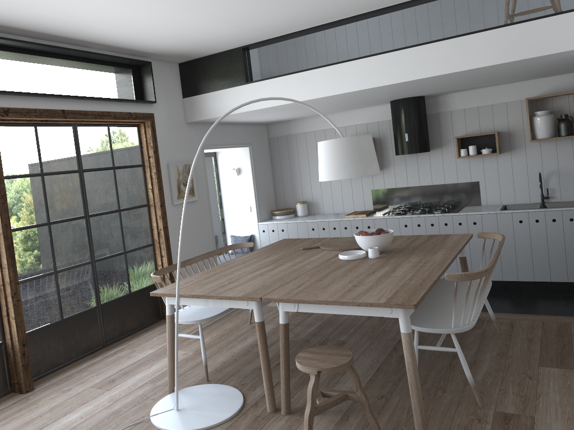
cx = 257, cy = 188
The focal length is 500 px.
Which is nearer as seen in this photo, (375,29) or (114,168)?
(375,29)

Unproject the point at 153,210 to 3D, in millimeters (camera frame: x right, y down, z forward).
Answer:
(-1130, 242, 5357)

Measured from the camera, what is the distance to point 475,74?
4.52 m

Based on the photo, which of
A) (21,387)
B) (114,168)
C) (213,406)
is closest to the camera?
(213,406)

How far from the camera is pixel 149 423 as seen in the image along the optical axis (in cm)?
317

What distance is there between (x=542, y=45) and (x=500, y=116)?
2018 millimetres

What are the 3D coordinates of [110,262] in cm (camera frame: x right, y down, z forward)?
(-146, 73, 487)

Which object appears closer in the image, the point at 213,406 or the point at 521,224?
the point at 213,406

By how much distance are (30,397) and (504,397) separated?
3344mm

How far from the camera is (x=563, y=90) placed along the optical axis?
5461 millimetres

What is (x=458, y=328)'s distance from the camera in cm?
293

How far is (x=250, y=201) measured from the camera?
23.1 ft

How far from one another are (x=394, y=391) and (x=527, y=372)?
2.93 ft

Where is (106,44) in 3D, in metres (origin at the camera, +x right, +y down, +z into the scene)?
(-1.42, -1.34, 4.61)

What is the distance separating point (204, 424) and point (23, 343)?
68.6 inches

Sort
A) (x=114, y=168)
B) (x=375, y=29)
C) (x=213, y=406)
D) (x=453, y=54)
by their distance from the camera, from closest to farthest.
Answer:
(x=213, y=406) → (x=453, y=54) → (x=375, y=29) → (x=114, y=168)

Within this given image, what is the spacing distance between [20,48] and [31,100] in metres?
0.47

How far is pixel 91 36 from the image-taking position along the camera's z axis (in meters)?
4.30

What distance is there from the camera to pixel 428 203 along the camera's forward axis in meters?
6.32

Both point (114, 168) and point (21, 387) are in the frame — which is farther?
point (114, 168)

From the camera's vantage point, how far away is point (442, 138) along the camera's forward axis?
242 inches

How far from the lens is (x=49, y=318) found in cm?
427

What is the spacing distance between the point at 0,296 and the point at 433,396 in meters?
3.25
